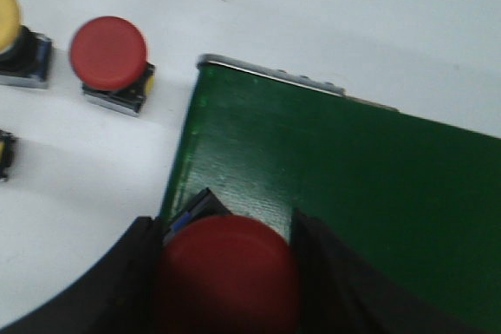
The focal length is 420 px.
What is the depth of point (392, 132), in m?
0.234
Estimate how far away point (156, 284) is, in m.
0.107
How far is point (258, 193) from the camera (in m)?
0.220
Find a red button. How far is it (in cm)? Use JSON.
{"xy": [108, 46], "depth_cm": 21.4}
